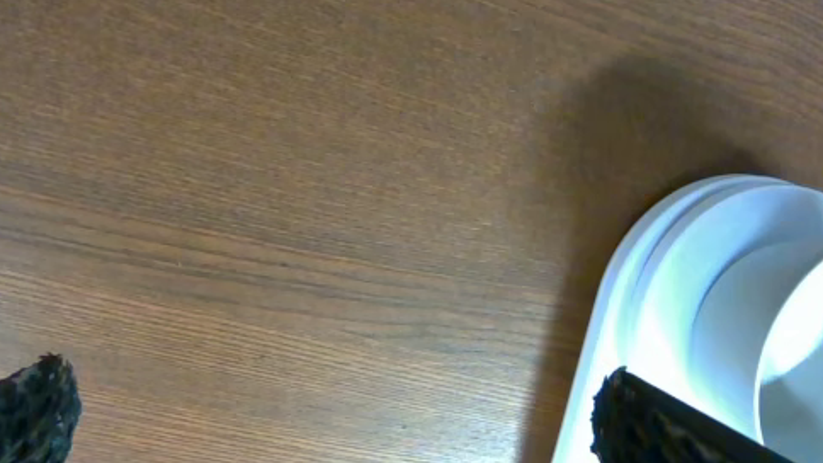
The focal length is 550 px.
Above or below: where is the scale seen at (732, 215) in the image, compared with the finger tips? above
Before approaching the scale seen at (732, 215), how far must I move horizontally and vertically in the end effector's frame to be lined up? 7.0 inches right, 1.8 inches down
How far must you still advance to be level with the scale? approximately 6.1 inches
